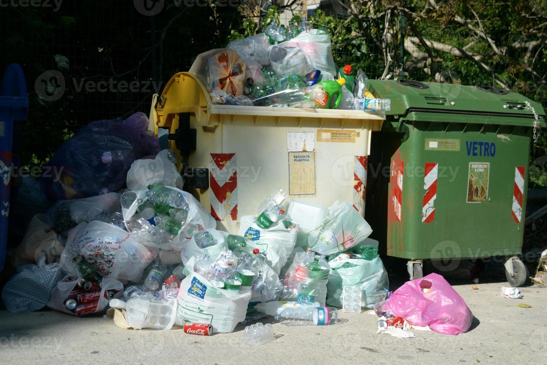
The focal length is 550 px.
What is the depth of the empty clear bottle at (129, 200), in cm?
379.7
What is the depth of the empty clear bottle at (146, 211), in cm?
374.6
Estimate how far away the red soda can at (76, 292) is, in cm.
350.8
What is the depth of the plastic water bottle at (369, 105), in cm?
449.2
